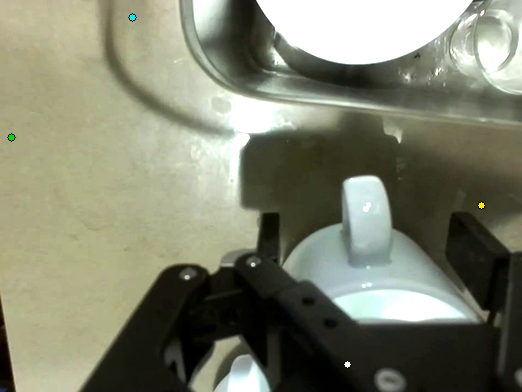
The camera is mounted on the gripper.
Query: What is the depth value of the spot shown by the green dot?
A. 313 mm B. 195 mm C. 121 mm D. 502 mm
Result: B.
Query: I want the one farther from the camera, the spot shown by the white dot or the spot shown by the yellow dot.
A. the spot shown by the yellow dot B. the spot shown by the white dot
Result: A.
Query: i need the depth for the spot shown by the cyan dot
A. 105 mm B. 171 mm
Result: B.
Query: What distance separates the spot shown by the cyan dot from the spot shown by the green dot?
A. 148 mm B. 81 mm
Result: B.
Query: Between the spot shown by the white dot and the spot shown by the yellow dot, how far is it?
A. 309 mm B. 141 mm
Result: B.
